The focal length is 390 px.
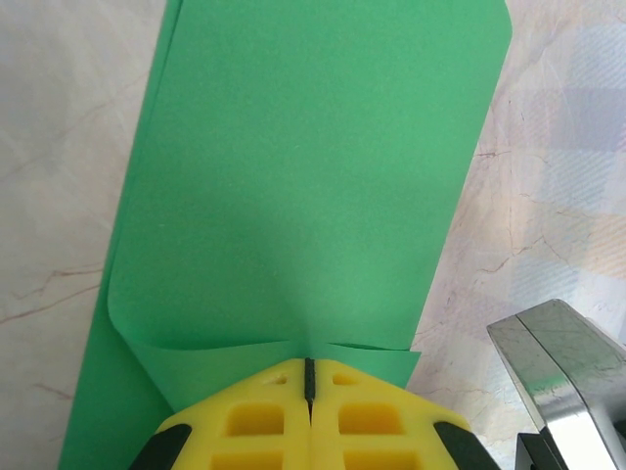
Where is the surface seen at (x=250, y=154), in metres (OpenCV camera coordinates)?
(-0.010, -0.015, 0.070)

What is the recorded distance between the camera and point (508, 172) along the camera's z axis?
0.146 meters

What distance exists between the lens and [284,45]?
0.070m

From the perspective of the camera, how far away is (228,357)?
7.8 centimetres

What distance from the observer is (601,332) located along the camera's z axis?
0.303 ft

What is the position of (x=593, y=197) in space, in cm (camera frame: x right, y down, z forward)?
(18.0, -2.5, 23.9)

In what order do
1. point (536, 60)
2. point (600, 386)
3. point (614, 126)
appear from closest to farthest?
1. point (600, 386)
2. point (536, 60)
3. point (614, 126)

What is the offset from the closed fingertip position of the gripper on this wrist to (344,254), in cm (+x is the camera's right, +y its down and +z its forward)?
(0.8, -3.1, 0.2)

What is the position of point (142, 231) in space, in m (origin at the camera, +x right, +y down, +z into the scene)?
(-0.026, -0.001, 0.061)

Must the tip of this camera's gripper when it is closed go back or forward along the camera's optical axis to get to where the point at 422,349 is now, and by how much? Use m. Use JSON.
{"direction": "forward", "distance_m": 0.042}

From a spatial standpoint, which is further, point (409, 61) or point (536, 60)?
point (536, 60)

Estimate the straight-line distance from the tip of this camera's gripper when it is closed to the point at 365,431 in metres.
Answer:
0.024

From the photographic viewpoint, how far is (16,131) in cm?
4.8

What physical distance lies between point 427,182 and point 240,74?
66 millimetres

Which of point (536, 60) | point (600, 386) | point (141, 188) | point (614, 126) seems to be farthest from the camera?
point (614, 126)

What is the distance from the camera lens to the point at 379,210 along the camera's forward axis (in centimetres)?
9.9

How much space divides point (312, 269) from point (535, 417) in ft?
0.213

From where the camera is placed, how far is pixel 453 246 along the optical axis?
0.131 metres

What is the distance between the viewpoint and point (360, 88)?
0.085m

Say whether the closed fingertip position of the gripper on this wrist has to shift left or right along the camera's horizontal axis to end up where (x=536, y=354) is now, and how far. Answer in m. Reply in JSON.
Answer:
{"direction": "right", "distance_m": 0.056}

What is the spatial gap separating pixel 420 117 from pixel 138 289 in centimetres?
8.0

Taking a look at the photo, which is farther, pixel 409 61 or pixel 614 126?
pixel 614 126

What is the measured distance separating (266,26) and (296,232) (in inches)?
1.55

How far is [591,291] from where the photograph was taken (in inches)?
12.02

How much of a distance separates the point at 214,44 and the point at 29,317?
0.049 meters

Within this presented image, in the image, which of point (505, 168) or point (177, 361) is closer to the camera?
point (177, 361)

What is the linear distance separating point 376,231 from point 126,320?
2.46 inches
